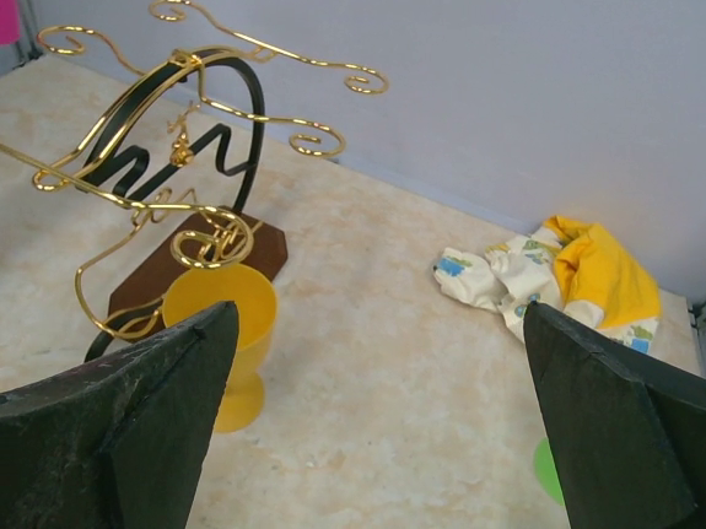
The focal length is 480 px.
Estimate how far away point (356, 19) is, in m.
0.642
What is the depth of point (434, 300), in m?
0.629
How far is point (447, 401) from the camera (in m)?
0.537
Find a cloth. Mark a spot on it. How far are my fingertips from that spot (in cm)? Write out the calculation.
Where the fingertips would meet: at (380, 310), depth ≈ 14.9 cm
Cloth: at (571, 268), depth ≈ 61.0 cm
Ahead = object depth - fingertip depth = 61.0 - 14.9 = 46.1 cm
Right of the fingertips ≈ 23.1 cm
Down from the fingertips ≈ 1.0 cm
Total distance = √(ahead² + right² + down²) = √(46.1² + 23.1² + 1.0²) = 51.6 cm
